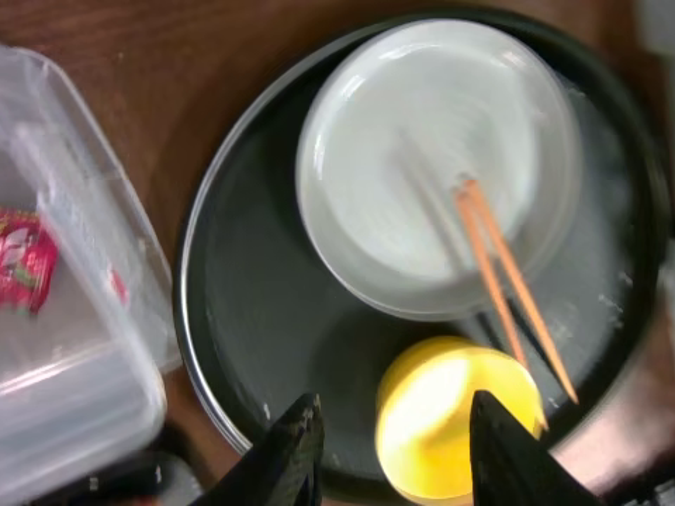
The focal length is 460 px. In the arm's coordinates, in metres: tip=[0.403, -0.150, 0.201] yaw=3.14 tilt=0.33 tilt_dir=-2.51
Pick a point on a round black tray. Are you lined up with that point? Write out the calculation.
Round black tray: pixel (281, 338)
Spot straight below the gripper: (313, 229)
Error right in the picture ≈ -0.023 m
Error up in the picture ≈ -0.079 m
Picture right, in the arm's axes = (cos(yaw), sin(yaw)) = (cos(3.14), sin(3.14)) = (-1.000, 0.002)
Picture up, in the arm's axes = (-sin(yaw), cos(yaw)) = (-0.002, -1.000)
Move = error right · picture right + error up · picture up = -0.023 · (-1.000, 0.002) + (-0.079) · (-0.002, -1.000) = (0.023, 0.079) m
Goal = tip + move = (0.403, -0.150) + (0.023, 0.079) = (0.426, -0.071) m
Distance to move = √(0.023² + 0.079²) = 0.082 m
Lined up (within 0.02 m)? 0.082 ≥ 0.02, so no
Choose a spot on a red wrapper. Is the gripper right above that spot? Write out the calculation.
Red wrapper: pixel (3, 253)
Spot straight below the gripper: (313, 229)
Error right in the picture ≈ -0.162 m
Error up in the picture ≈ -0.006 m
Picture right, in the arm's axes = (cos(yaw), sin(yaw)) = (cos(3.14), sin(3.14)) = (-1.000, 0.002)
Picture up, in the arm's axes = (-sin(yaw), cos(yaw)) = (-0.002, -1.000)
Move = error right · picture right + error up · picture up = -0.162 · (-1.000, 0.002) + (-0.006) · (-0.002, -1.000) = (0.162, 0.006) m
Goal = tip + move = (0.403, -0.150) + (0.162, 0.006) = (0.565, -0.144) m
Distance to move = √(0.162² + 0.006²) = 0.162 m
Lined up (within 0.02 m)? 0.162 ≥ 0.02, so no
